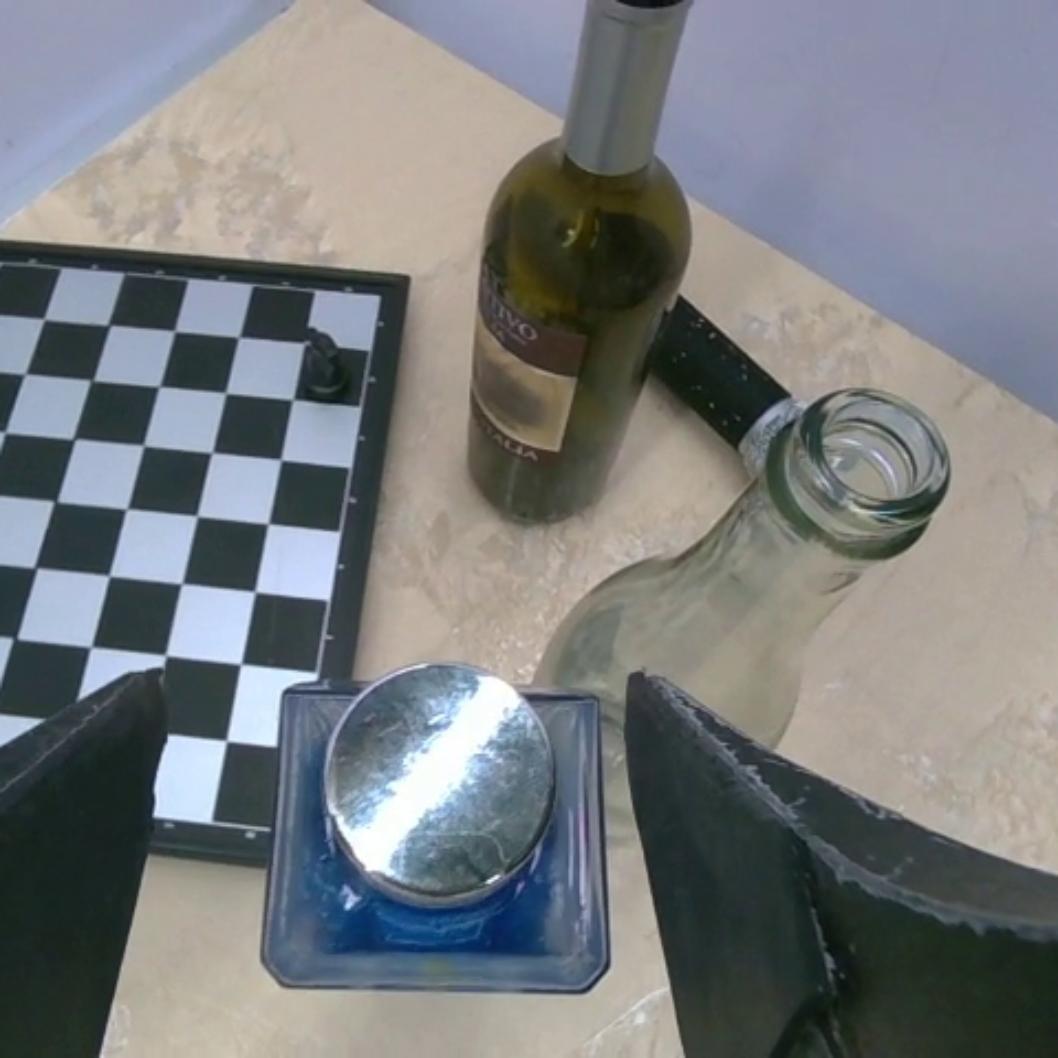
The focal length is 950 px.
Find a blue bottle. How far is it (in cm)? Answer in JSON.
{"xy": [439, 825], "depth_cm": 13.2}
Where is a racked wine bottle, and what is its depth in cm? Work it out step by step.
Pixel: (589, 210)
Opposite edges: (483, 251), (685, 267)
Size in pixels = √((685 − 483)² + (267 − 251)²) = 203 px
True size ≈ 7.1 cm
Depth = focal length × true size ÷ size in pixels = 950 × 7.1 ÷ 203 = 33.2 cm
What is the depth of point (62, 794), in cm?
10.6
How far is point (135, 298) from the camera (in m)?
0.518
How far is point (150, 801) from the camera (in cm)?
14.0
